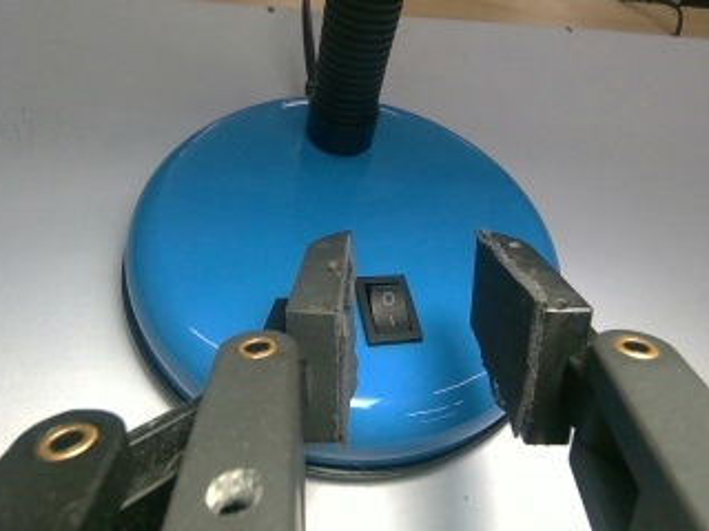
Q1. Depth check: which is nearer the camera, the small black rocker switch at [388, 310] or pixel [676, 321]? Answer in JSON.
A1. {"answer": "small black rocker switch at [388, 310]"}

